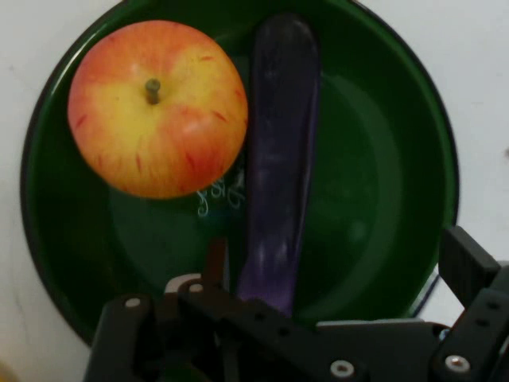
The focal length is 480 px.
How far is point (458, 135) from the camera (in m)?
0.281
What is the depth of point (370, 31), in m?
0.255
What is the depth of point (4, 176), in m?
0.274
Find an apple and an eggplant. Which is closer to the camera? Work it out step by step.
Apple: pixel (157, 107), depth ≈ 20.6 cm
Eggplant: pixel (282, 159), depth ≈ 24.0 cm
Compare the depths: 20.6 < 24.0
Closer to the camera: apple
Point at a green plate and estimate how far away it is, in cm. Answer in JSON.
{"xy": [389, 159], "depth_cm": 26.7}
